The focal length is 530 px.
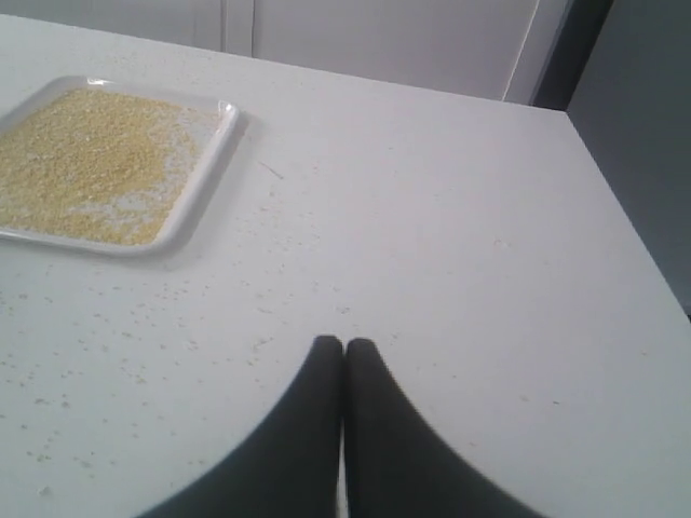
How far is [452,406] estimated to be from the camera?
12.36 inches

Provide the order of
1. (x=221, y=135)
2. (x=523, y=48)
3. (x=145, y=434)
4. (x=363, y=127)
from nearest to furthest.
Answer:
(x=145, y=434) → (x=221, y=135) → (x=363, y=127) → (x=523, y=48)

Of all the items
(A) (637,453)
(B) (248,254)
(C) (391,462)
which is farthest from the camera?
(B) (248,254)

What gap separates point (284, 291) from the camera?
0.368 m

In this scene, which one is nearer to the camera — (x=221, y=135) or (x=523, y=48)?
(x=221, y=135)

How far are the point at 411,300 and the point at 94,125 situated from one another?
0.338 m

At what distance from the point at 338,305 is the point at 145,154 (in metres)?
0.235

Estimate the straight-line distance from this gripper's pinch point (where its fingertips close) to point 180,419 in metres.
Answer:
0.196

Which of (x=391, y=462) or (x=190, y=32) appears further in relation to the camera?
(x=190, y=32)

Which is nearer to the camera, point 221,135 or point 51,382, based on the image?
point 51,382

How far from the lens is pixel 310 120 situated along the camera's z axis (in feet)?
1.892

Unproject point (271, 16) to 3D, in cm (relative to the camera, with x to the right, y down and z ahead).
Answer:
(-12.5, -37.9, 92.4)

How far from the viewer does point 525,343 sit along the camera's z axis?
1.187 ft

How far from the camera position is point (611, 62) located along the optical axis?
2.906 ft

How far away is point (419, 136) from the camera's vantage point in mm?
583

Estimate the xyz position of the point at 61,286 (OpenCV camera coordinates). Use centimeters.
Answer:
(-18.1, 3.2, 34.4)

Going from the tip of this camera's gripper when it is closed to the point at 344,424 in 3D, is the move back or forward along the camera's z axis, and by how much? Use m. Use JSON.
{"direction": "back", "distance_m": 0.030}

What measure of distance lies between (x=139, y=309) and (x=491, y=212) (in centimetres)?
30.8

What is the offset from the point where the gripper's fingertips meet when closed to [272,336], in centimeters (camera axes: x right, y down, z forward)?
(-4.4, 3.1, 21.6)

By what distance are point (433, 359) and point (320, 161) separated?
0.244 m

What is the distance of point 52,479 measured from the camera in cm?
25.1

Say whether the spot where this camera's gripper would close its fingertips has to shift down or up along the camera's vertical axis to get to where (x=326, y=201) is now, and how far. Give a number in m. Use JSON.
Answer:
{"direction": "up", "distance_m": 0.062}

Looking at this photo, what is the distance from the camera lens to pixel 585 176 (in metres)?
0.563

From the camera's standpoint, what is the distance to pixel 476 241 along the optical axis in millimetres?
445

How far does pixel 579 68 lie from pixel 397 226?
702 mm

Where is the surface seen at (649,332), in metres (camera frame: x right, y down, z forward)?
(0.220, 0.070, 0.387)

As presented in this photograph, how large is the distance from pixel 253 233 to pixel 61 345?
154 mm
